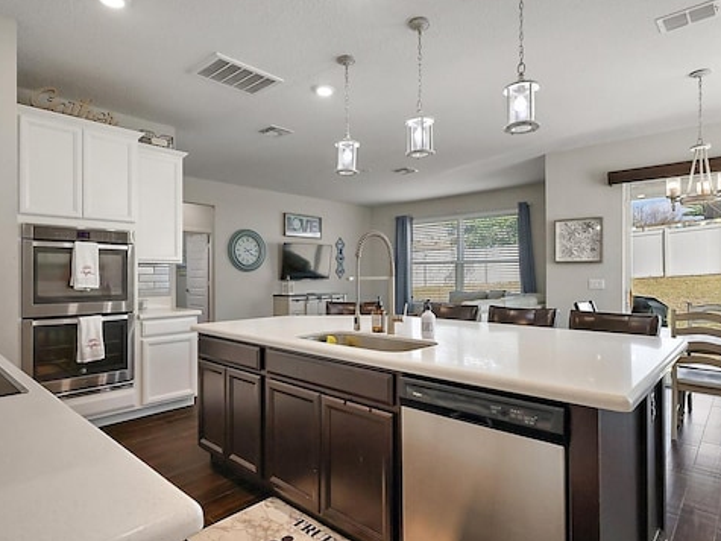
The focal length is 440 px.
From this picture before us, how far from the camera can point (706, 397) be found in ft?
14.2

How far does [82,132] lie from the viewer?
316 cm

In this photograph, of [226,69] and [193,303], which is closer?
[226,69]

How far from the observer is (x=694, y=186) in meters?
4.49

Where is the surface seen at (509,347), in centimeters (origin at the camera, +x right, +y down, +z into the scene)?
(65, 33, 192)

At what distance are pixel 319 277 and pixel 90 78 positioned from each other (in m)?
5.39

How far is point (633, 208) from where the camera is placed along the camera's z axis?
499 cm

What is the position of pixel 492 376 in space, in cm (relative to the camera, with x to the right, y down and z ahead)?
(42, 34, 142)

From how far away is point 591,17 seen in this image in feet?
8.18

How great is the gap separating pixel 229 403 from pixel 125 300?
1.47 meters

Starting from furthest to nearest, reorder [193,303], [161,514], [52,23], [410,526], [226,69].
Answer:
1. [193,303]
2. [226,69]
3. [52,23]
4. [410,526]
5. [161,514]

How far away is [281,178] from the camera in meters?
6.62

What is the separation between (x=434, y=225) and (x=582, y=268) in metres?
3.78

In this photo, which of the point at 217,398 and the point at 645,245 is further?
the point at 645,245

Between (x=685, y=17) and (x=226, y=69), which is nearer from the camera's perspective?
(x=685, y=17)

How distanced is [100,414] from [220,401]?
4.54ft

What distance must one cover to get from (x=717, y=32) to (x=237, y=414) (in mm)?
3675

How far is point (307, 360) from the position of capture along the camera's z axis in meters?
2.08

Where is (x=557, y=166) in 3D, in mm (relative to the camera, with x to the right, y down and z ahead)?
(2346, -1242, 5228)

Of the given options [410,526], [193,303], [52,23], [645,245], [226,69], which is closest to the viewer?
[410,526]

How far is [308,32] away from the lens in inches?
104

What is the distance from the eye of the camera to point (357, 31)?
8.58 ft

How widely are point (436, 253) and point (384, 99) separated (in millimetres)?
5207
